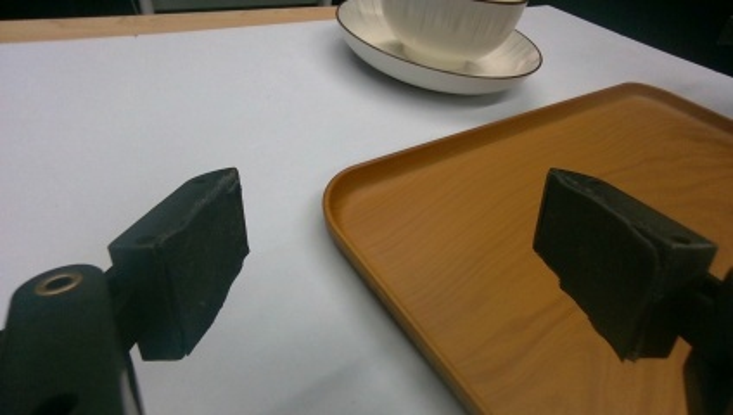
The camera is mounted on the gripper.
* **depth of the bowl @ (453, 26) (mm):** 269
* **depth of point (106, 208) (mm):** 168
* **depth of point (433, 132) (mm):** 262
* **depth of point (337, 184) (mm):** 188
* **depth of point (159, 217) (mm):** 73
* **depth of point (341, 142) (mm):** 235
